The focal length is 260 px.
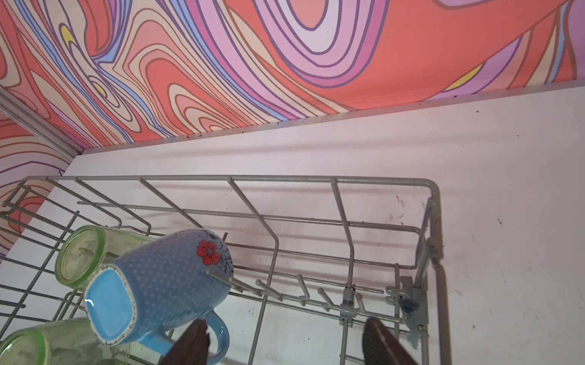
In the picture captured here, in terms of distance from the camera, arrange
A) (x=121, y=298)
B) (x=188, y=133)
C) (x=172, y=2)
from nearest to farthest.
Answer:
1. (x=121, y=298)
2. (x=172, y=2)
3. (x=188, y=133)

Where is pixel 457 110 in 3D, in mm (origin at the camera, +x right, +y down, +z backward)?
(240, -99, -388)

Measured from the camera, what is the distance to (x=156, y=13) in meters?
0.398

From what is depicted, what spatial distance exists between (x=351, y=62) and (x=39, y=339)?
1.602 feet

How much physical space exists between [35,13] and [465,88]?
732 millimetres

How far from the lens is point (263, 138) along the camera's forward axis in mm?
485

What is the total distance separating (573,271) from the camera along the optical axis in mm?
249

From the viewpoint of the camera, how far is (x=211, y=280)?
22.7 cm

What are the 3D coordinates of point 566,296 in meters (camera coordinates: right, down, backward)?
(0.246, 0.097, -0.241)

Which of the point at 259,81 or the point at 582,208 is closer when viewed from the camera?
the point at 582,208

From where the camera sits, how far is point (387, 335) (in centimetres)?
8.0

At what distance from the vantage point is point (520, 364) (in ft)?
0.738

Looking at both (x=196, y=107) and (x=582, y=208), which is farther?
(x=196, y=107)

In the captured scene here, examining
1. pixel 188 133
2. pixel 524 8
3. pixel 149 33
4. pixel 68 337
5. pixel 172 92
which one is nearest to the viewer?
pixel 68 337

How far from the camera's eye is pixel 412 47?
1.246 ft

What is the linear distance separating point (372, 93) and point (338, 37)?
10.9 cm

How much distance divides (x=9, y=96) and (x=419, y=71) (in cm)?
90.0

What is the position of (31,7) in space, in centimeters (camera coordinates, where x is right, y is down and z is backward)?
(-44.7, -28.2, -41.8)

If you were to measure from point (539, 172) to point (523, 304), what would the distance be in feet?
0.487

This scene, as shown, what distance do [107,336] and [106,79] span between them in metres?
0.522

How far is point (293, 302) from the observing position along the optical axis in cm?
30.3

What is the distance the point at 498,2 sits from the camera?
0.326m

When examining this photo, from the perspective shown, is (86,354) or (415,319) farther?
(86,354)
